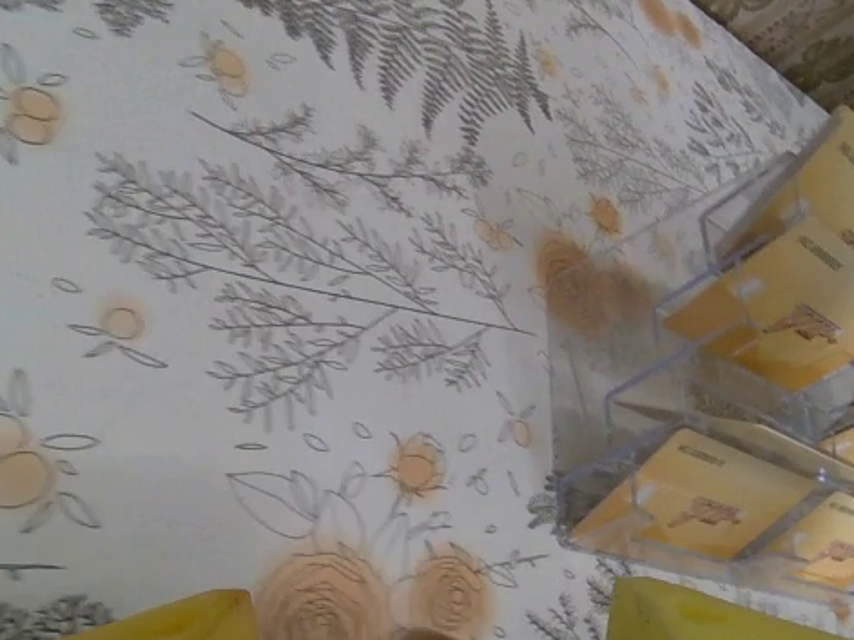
Operator: If I rotate the picture 270 degrees clockwise, is the gripper above or below the credit cards seen at (x=776, y=289)?
Robot: Below
Operator: Suppose the left side of the image were blacked out. Would the credit cards seen at (x=776, y=289) be hidden?
Robot: No
